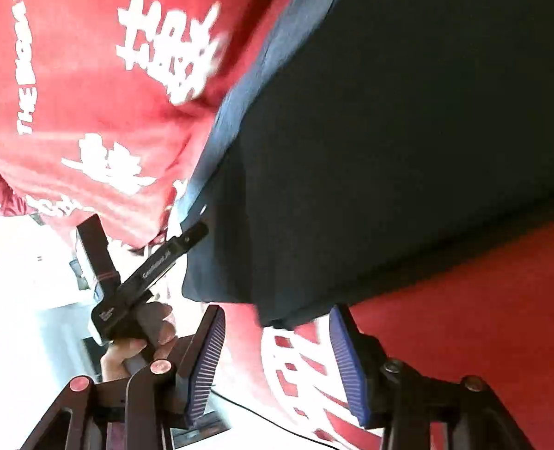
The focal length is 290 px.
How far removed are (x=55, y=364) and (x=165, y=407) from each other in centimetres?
357.9

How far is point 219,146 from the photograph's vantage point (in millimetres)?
286

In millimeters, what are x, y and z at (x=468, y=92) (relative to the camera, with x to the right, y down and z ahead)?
(67, -48, 76)

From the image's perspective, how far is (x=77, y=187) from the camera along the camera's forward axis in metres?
0.575

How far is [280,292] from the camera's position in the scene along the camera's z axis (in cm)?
22.7

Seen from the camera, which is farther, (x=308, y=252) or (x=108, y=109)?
(x=108, y=109)

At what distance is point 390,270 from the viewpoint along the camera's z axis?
13.3cm

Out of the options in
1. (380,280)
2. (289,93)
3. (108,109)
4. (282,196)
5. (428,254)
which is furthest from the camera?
(108,109)

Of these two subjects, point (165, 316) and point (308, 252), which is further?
point (165, 316)

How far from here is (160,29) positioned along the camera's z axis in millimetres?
233

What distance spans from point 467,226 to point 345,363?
6.9 cm

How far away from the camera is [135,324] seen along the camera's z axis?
238 millimetres

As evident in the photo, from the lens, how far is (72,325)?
2.407 metres

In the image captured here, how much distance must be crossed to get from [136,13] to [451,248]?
1.076 ft

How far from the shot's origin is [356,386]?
0.073 meters

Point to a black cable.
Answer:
(283, 428)

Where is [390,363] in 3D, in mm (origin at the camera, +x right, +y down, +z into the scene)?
(35, 42, 75)

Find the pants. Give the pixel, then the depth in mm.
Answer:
[422, 133], 98 mm

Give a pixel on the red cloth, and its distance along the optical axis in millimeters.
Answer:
[75,87], 308 millimeters

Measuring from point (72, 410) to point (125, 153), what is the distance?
0.485 m
